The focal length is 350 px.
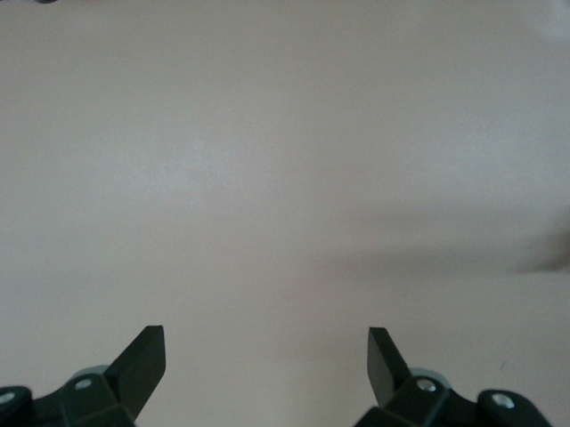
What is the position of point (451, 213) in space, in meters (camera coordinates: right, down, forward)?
(0.287, -0.008, 0.602)

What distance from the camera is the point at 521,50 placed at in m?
0.57

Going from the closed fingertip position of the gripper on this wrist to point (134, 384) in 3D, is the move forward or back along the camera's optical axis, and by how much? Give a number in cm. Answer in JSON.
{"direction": "back", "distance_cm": 4.1}

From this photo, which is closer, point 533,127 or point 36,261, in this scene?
point 533,127

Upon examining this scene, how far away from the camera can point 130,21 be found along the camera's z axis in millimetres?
590

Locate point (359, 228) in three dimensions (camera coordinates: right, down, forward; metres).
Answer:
(0.126, 0.019, 0.609)

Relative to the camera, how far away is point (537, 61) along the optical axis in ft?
1.88

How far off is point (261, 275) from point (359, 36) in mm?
447

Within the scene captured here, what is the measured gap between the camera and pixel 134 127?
0.61 metres

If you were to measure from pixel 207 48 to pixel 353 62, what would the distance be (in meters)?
0.25

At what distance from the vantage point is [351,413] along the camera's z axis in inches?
25.16

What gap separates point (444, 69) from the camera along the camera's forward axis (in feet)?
1.91

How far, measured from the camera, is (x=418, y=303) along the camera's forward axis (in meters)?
0.62

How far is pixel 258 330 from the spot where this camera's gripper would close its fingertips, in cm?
49.1

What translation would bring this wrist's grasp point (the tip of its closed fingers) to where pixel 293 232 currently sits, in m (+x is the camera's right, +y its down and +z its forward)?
(0.020, -0.035, 0.449)

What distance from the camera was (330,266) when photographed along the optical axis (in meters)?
0.62

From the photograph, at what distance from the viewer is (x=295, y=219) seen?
61.1 centimetres

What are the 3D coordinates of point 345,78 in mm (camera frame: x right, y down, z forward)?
(98, -237, 587)

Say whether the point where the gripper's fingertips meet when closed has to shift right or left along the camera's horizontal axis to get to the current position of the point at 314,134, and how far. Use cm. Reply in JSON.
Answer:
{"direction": "right", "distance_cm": 5.7}

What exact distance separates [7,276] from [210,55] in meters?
0.55

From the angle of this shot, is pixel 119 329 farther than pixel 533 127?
Yes

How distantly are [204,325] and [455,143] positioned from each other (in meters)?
0.55

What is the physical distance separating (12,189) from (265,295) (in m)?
0.50

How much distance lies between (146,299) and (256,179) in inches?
11.80
